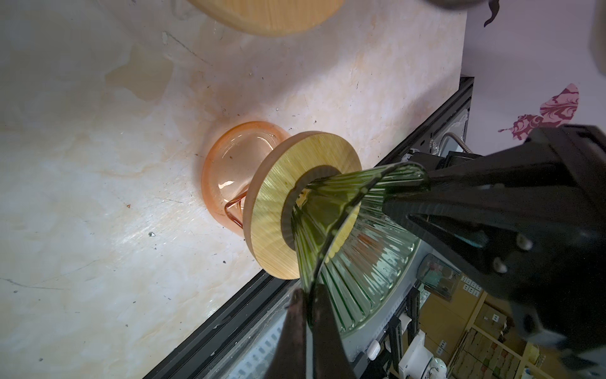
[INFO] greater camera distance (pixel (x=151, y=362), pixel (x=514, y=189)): Pixel (x=151, y=362).
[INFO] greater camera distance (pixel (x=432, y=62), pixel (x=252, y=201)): Pixel (x=432, y=62).
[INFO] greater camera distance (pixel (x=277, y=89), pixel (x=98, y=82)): Pixel (x=277, y=89).
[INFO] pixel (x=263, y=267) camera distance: 0.131 metres.
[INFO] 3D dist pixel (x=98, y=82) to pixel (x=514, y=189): 0.240 metres.
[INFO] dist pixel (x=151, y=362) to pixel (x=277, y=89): 0.283 metres.
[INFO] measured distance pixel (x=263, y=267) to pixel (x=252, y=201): 0.043 metres.
